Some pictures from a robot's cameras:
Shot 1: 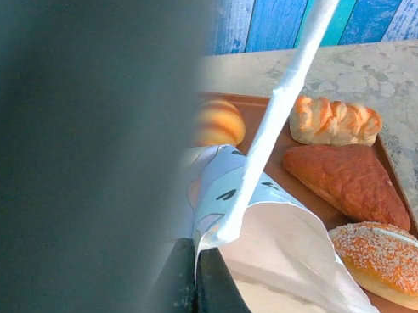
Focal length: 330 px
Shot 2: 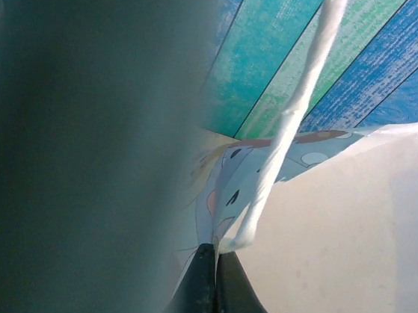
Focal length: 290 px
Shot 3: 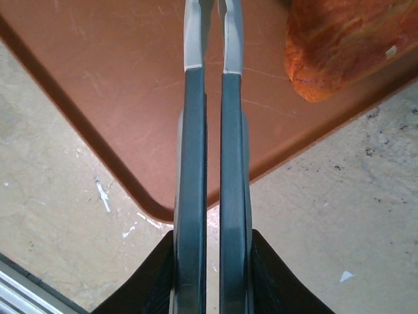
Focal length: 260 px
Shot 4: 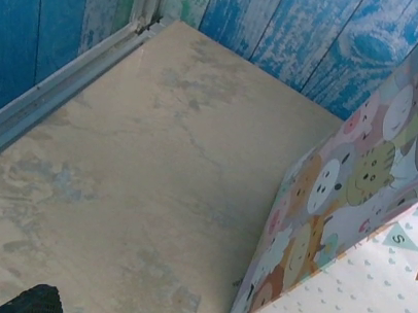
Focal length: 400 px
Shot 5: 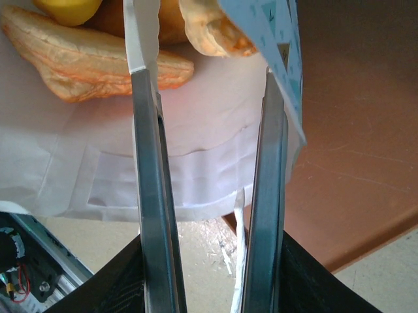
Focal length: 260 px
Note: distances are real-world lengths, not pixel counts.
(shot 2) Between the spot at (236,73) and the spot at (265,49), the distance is 58mm.
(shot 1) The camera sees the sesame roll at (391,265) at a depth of 296mm.
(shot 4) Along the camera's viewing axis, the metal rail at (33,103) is 459mm out.
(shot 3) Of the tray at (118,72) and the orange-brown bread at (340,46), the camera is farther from the tray.
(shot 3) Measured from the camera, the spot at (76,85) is 219mm away.
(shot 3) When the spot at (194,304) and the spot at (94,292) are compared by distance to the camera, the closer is the spot at (194,304).
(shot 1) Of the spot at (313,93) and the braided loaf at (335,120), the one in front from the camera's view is the braided loaf at (335,120).
